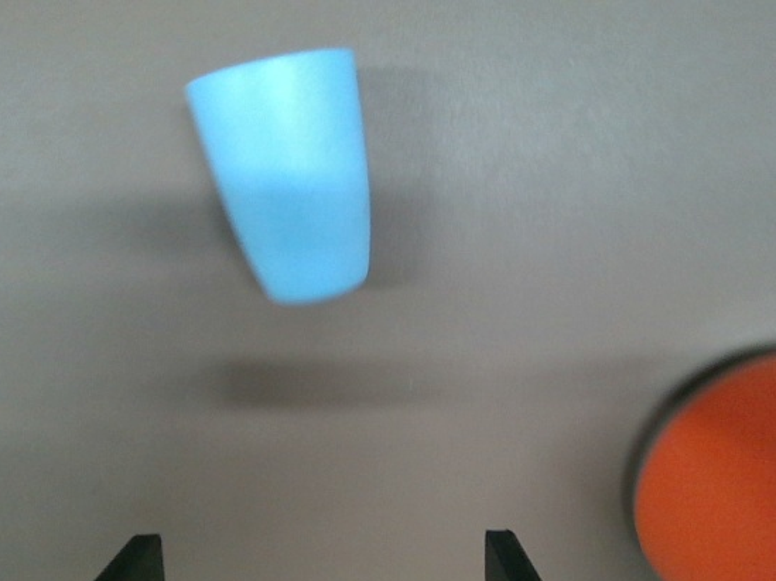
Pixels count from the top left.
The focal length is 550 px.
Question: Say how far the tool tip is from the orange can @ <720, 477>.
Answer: approx. 21.1 centimeters

